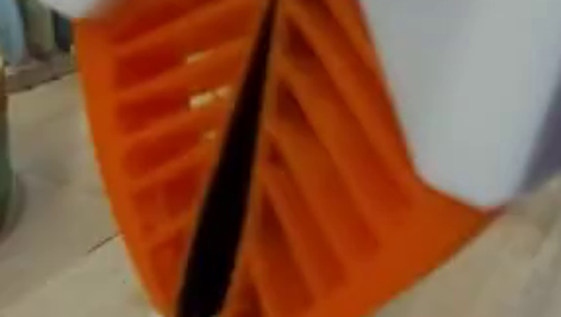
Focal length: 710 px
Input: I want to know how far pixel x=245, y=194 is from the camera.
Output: 136 mm.
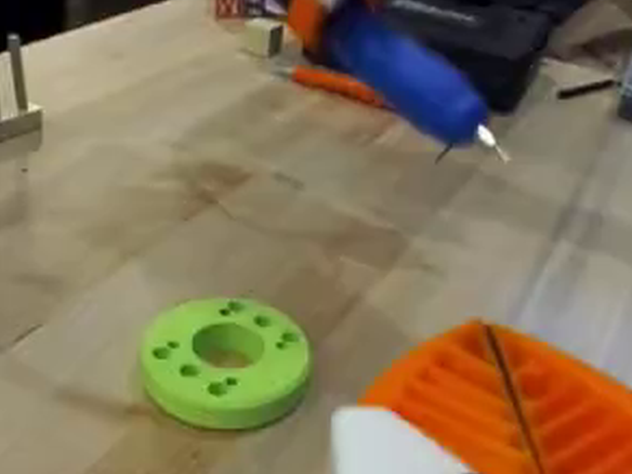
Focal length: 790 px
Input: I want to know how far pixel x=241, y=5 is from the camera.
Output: 949 mm.
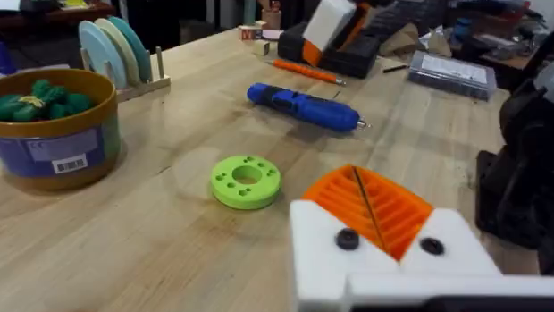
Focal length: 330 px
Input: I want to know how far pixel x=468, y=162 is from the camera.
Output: 534 mm.
